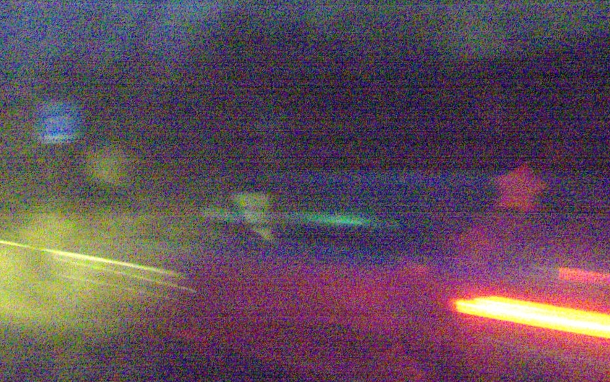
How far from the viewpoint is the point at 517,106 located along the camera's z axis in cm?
1139

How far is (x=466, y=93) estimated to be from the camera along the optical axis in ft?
37.9

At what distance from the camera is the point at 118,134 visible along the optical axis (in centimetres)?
1924

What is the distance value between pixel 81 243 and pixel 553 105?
356 inches

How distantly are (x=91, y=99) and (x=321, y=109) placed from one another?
1323cm

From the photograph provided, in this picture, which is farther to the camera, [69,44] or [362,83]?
[69,44]

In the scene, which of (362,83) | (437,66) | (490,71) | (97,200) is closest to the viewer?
(437,66)

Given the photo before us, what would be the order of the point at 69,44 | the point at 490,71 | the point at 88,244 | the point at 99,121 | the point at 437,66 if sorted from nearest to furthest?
1. the point at 88,244
2. the point at 437,66
3. the point at 490,71
4. the point at 99,121
5. the point at 69,44

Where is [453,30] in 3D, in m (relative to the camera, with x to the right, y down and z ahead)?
(3.16, -3.31, 12.89)

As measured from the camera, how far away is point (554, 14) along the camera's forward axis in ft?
40.3

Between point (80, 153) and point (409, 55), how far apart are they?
1312 centimetres

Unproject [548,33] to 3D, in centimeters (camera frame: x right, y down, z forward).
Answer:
(505, -318, 1256)

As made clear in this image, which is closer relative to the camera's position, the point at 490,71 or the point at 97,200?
the point at 490,71

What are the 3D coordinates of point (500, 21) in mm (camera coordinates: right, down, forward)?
(3882, -3262, 12051)

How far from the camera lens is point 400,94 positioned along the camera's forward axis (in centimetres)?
1388

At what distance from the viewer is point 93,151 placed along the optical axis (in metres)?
20.4

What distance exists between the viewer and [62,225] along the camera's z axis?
15.9 meters

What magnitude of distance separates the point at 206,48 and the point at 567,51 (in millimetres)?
11916

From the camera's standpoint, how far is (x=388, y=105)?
14213 millimetres

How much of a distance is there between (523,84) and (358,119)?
139 inches

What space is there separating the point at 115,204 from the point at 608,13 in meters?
13.1

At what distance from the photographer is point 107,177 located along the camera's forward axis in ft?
63.1

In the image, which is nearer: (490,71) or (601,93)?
(601,93)
